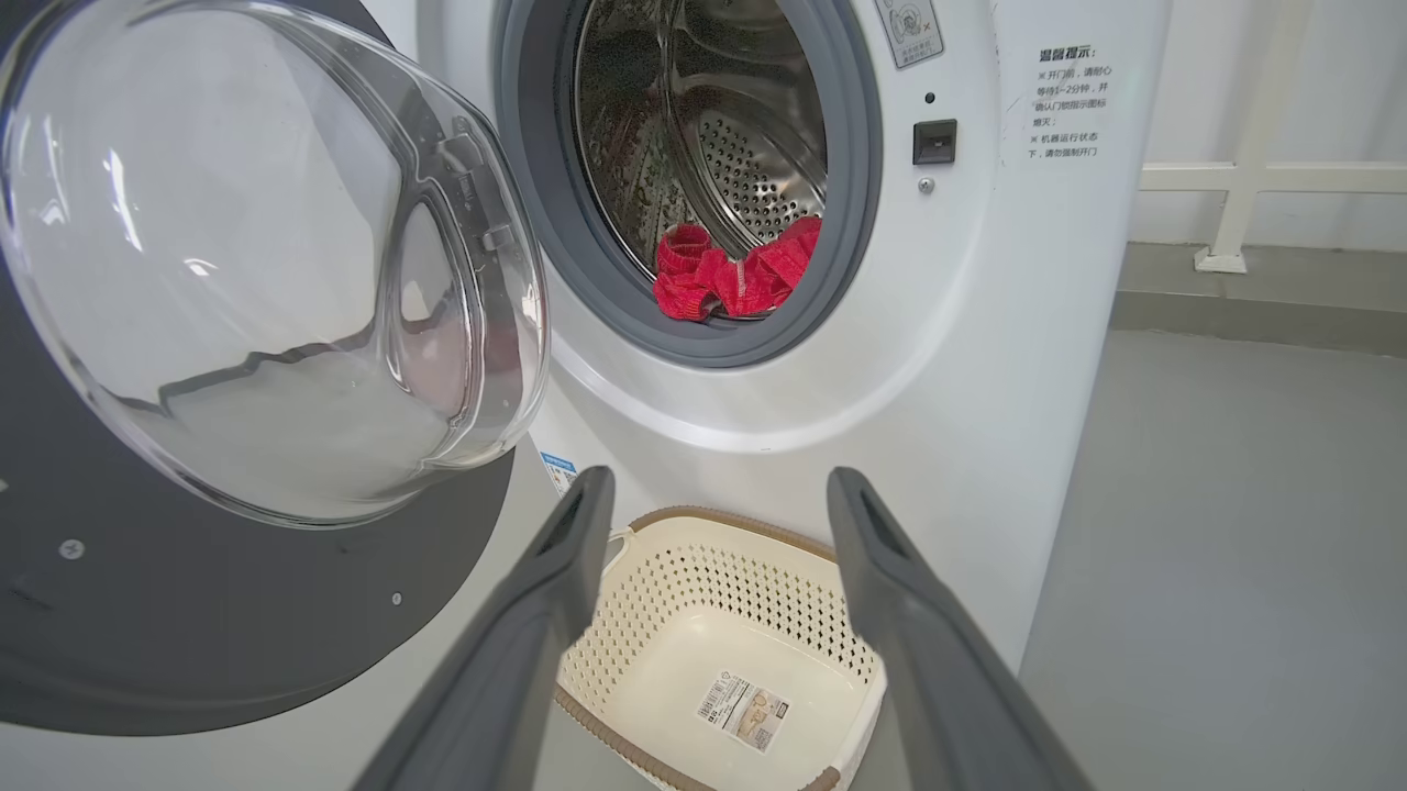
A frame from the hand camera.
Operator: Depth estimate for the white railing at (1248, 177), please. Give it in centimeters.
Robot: 81.5
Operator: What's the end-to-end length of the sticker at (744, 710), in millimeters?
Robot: 74
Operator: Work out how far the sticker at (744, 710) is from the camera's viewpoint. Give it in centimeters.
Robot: 51.4
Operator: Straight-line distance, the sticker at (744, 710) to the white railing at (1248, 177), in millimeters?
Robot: 1084
